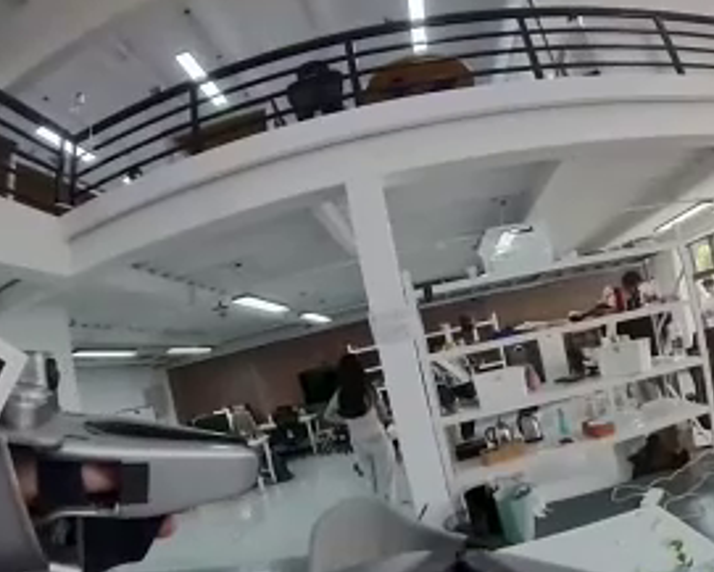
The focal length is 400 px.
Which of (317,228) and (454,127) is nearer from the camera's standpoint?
(454,127)

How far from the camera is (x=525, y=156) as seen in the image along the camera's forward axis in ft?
8.376

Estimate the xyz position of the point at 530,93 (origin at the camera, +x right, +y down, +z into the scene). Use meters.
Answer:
(1.085, -1.328, 2.420)

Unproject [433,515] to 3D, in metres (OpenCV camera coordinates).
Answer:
(0.435, 1.445, 2.211)

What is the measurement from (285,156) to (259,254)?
5.941ft

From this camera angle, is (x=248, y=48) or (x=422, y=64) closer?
(x=422, y=64)

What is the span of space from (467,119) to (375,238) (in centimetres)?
99.9

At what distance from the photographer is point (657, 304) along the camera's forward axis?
2236 mm

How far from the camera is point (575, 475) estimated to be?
7.623 ft

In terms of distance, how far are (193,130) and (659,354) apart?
13.566 feet

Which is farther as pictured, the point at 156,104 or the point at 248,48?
the point at 248,48

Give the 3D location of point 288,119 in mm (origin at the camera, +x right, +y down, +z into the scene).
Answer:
(-595, -1380, 3368)

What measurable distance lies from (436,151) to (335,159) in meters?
0.652

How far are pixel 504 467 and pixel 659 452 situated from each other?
3.976 feet

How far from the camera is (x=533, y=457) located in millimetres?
2239

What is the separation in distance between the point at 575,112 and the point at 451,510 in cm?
282.1

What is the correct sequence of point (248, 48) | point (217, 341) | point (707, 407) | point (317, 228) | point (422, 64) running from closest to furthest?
1. point (707, 407)
2. point (422, 64)
3. point (317, 228)
4. point (248, 48)
5. point (217, 341)

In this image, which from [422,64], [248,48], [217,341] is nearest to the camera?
[422,64]

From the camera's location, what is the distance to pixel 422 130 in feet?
8.491

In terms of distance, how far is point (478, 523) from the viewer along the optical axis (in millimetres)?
1914

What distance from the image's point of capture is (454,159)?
2.529m

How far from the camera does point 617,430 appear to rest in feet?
7.117

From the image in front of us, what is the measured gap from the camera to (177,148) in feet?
10.654
